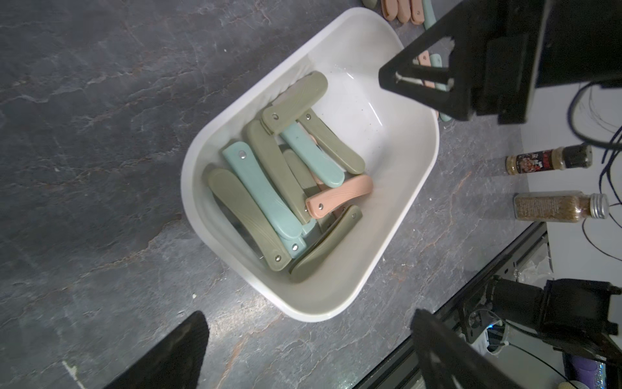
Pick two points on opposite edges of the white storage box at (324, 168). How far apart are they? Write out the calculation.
Physical span ≈ 16.2 cm
Edge pixels: (256, 84), (387, 244)
Span in the image = sqrt((387 - 256)^2 + (244 - 84)^2) = 207 px
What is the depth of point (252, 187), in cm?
18.7
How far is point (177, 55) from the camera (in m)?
0.183
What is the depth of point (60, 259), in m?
0.147
